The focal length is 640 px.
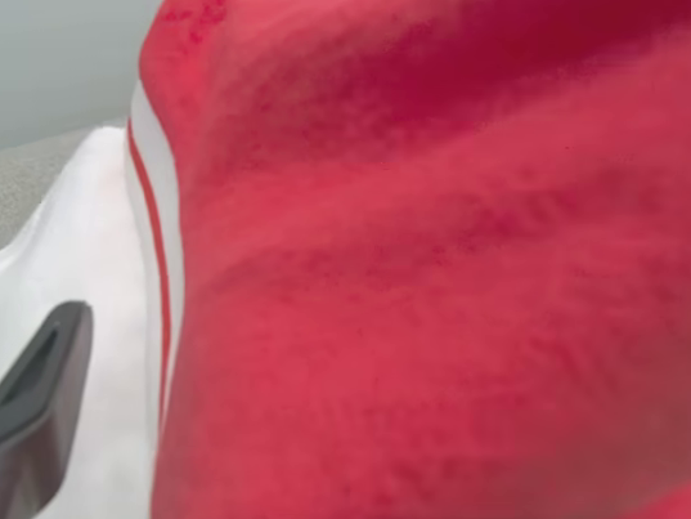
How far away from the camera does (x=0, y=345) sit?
0.425ft

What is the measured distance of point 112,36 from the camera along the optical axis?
2.094 feet

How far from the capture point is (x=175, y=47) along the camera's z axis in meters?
0.120

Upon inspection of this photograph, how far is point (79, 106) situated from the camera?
651 millimetres

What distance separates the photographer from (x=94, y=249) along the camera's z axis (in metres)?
0.132

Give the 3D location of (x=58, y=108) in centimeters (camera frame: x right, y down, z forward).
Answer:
(-30.6, -16.3, 63.5)

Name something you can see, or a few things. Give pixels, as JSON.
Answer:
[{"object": "clothing", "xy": [497, 285]}]

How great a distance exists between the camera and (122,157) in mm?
139

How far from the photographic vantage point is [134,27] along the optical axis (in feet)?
2.124

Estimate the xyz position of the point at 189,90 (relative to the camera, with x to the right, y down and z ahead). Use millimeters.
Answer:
(-29, -32, 116)

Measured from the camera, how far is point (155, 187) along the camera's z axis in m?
0.124
